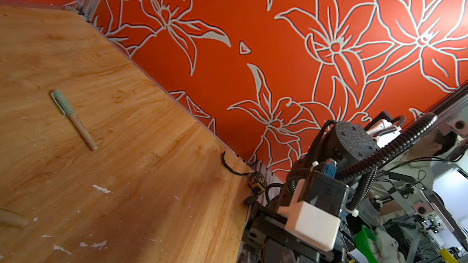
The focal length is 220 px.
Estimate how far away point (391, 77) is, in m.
0.688
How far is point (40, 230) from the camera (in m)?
0.291
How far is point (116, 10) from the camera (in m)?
0.702
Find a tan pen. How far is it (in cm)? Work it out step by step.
Location: (61, 101)
Edge pixels: (53, 91), (95, 150)
Apparent span = √((95 − 53)² + (150 − 91)²) = 72 px
Real span ≈ 13.5 cm
Distance from the camera = focal length × real span / apparent span = 220 × 13.5 / 72 = 41.2 cm
